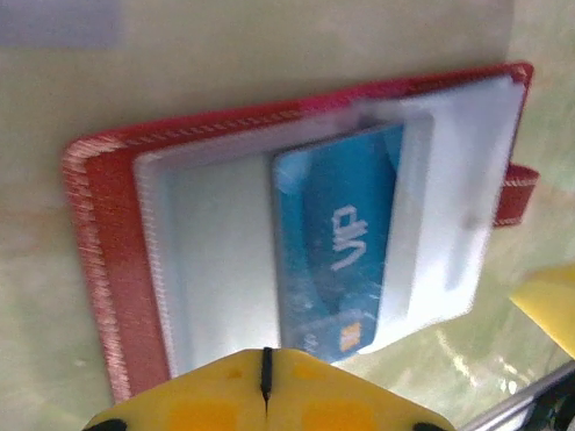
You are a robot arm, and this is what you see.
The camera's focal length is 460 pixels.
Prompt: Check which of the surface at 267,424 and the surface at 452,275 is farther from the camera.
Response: The surface at 452,275.

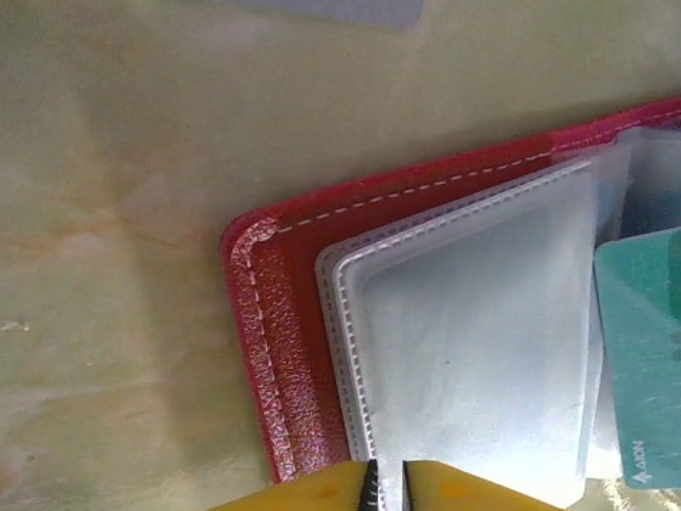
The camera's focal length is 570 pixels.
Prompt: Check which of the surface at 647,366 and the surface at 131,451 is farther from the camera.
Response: The surface at 647,366.

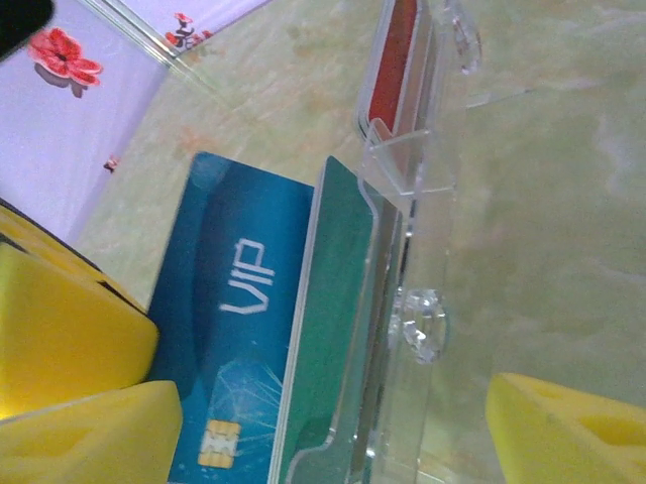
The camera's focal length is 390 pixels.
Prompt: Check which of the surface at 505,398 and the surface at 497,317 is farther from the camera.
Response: The surface at 497,317.

